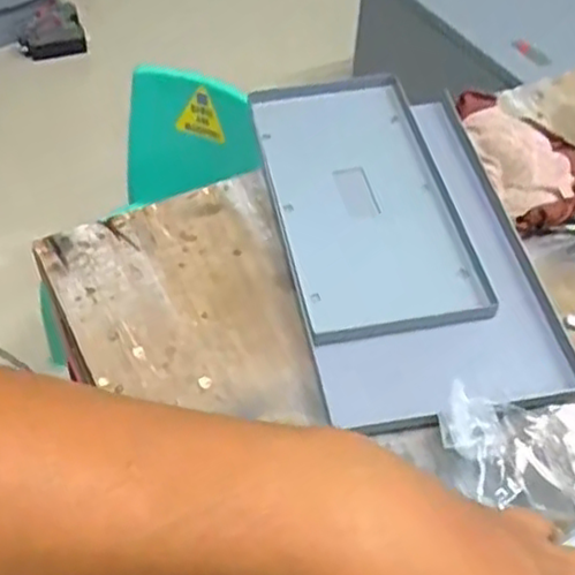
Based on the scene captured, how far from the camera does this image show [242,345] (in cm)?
48.2

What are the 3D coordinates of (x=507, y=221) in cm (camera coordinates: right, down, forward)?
(15.5, -4.6, 55.0)

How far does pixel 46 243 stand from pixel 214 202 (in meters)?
0.122

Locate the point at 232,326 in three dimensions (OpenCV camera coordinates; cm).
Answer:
(-3.5, 2.5, 49.1)

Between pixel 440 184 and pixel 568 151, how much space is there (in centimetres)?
10.8

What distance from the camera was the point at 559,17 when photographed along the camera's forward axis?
1.529 metres

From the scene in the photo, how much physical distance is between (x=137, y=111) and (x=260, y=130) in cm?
57.8

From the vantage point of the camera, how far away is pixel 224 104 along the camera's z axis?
1131mm

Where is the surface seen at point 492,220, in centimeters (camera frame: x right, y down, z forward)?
(14.5, -4.7, 55.4)

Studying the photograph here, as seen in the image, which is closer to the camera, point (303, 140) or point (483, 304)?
point (483, 304)

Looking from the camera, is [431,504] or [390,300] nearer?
[431,504]

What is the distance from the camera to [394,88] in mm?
635

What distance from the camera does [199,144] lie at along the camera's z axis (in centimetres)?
114.3

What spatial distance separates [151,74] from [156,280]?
682 mm

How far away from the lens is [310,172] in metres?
0.590

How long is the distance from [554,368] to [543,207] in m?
0.120

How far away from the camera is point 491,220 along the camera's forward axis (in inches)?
21.81

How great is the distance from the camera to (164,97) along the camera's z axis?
1128 millimetres

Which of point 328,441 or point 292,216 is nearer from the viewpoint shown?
point 328,441

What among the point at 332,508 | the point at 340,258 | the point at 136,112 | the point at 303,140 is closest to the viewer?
the point at 332,508

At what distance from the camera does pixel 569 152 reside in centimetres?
60.6

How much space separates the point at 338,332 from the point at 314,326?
0.016m

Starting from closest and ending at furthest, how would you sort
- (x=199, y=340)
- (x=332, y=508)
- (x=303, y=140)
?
(x=332, y=508) < (x=199, y=340) < (x=303, y=140)
